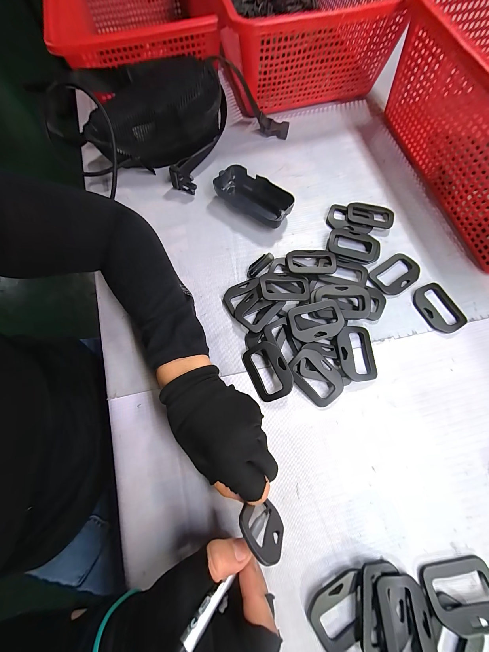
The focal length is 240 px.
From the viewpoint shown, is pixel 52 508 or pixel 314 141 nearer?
pixel 52 508

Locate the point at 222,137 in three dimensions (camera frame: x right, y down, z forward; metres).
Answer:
(-0.034, -0.293, 0.370)

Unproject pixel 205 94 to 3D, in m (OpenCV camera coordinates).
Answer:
(-0.050, -0.294, 0.301)

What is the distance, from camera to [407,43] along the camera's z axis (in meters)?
0.316

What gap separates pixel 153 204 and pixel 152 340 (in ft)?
0.749

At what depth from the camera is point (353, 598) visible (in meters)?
0.203

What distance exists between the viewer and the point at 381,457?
0.779 feet

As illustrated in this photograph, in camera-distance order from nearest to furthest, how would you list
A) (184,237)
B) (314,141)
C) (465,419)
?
(465,419) → (184,237) → (314,141)

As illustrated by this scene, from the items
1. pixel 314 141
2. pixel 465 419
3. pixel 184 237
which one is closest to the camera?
pixel 465 419

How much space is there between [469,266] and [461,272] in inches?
0.69

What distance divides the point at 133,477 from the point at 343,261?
339mm

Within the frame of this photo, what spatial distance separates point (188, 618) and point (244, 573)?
41 mm

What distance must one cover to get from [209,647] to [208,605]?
17 mm

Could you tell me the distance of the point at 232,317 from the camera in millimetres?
284

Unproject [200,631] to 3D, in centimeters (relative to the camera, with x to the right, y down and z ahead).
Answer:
(-2.7, 19.0, 14.7)

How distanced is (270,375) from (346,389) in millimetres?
84

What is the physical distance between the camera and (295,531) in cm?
21.9

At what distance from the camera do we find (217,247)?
316 millimetres

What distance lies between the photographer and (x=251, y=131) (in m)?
0.393

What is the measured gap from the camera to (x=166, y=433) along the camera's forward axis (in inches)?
9.75

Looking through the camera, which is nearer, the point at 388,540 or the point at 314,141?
the point at 388,540

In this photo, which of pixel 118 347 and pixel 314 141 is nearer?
pixel 118 347

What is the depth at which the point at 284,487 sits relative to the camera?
9.03 inches
